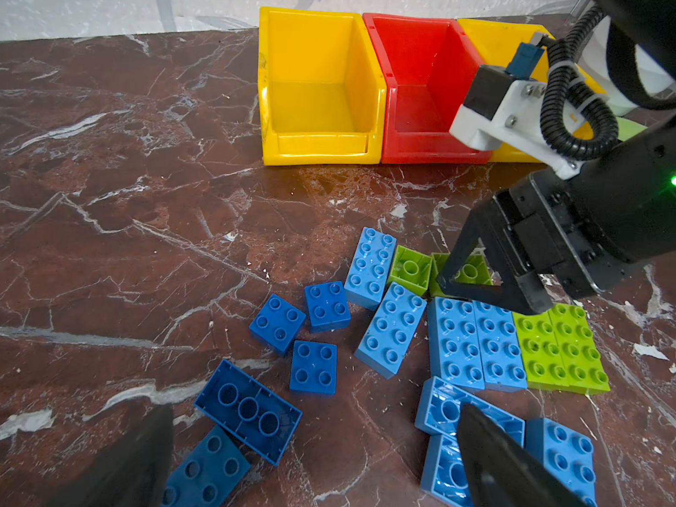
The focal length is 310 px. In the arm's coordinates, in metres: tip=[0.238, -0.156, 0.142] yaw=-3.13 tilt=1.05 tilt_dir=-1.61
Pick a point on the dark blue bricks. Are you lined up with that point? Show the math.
Dark blue bricks: at (248, 410)
Going straight down, the gripper lands at: (291, 449)
Offset right in the picture ~ -0.030 m
Offset up in the picture ~ 0.019 m
Picture right, in the arm's axes = (cos(yaw), sin(yaw)) = (cos(-3.13), sin(-3.13)) = (-1.000, -0.012)
Picture up, in the arm's axes = (-sin(yaw), cos(yaw)) = (0.012, -1.000)
Move = offset right * picture right + offset up * picture up = -0.030 * (-1.000, -0.012) + 0.019 * (0.012, -1.000) = (0.030, -0.019) m
Target = tip + move = (0.238, -0.156) + (0.030, -0.019) = (0.268, -0.175) m
Length of the move = sqrt(0.030**2 + (-0.019)**2) = 0.036 m
Lined up (within 0.02 m)? 0.036 >= 0.02, so no
